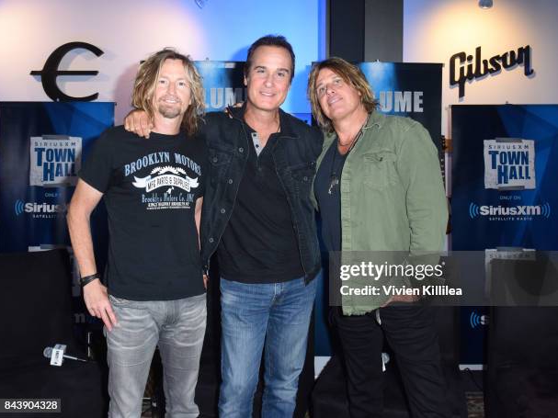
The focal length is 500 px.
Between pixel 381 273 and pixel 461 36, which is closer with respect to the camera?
pixel 381 273

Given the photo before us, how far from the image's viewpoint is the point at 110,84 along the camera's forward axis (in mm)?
4124

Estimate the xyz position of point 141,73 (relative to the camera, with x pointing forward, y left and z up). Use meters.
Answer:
(1.77, 0.49, 0.48)

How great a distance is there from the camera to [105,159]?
169 centimetres

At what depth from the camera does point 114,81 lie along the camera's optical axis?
412 centimetres

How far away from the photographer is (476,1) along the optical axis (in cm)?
403

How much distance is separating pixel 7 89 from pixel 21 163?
38.4 inches

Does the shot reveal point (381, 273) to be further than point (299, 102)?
No

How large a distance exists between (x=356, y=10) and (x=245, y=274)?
7.18 feet

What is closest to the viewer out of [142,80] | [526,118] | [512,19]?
[142,80]

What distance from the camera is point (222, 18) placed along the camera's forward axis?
13.7ft

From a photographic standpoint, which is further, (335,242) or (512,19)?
(512,19)

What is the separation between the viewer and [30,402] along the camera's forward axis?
221cm

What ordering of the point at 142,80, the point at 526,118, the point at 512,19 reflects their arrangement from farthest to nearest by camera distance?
the point at 512,19, the point at 526,118, the point at 142,80

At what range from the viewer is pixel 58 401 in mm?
2265

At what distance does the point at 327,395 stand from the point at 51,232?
2282 millimetres

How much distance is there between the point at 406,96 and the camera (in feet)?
10.0

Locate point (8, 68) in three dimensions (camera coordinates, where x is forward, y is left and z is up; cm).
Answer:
(411, 222, 116)

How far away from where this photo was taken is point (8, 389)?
2.25 metres

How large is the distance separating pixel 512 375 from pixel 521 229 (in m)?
1.24

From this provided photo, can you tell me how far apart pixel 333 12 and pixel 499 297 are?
2033mm

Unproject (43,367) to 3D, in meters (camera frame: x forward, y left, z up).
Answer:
(2.50, 1.18, -0.79)

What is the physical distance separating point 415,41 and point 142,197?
10.0 feet
